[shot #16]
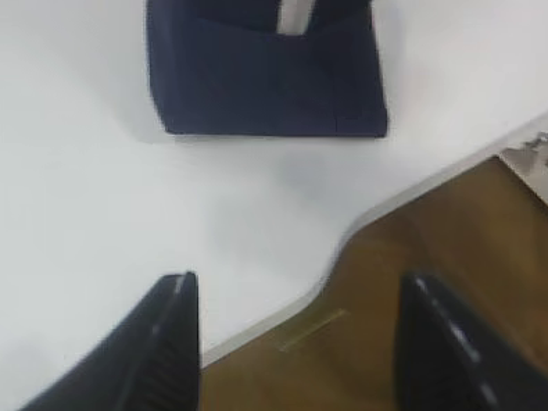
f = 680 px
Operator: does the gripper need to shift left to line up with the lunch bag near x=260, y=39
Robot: yes
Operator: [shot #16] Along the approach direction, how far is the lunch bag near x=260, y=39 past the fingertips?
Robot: around 8.8 inches
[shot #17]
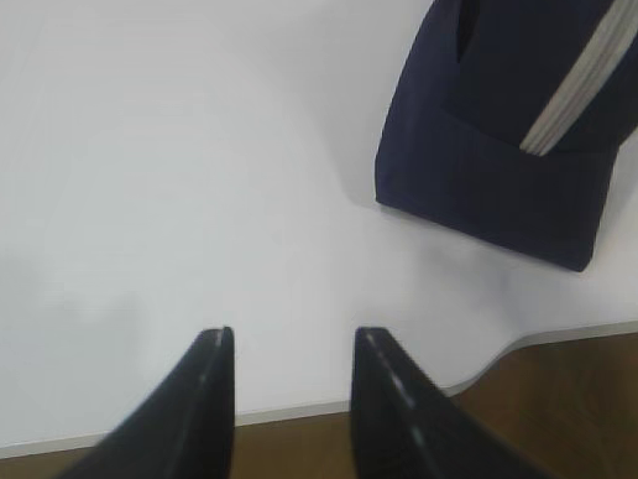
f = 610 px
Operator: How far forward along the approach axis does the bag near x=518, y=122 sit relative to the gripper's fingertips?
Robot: around 7.5 inches
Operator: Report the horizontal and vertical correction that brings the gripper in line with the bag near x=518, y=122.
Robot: 4.4 inches right and 0.3 inches up
